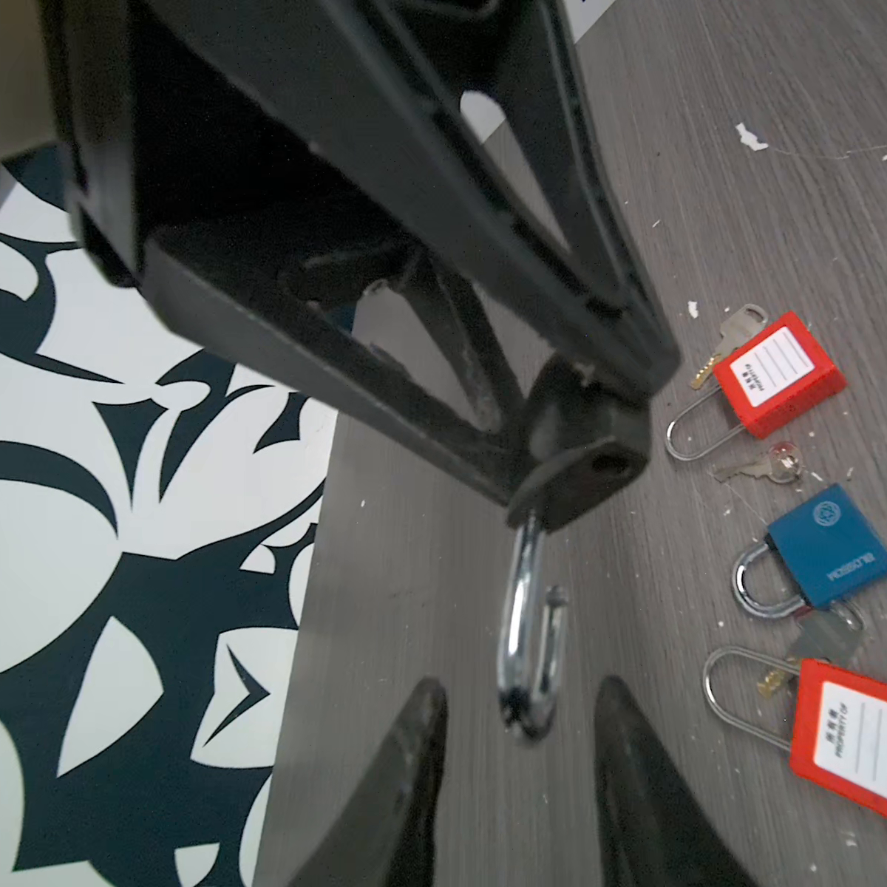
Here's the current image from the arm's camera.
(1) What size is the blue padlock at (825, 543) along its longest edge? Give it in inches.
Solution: 2.4
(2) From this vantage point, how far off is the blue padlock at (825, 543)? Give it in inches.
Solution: 8.0
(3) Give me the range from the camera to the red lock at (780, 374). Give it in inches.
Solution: 9.2
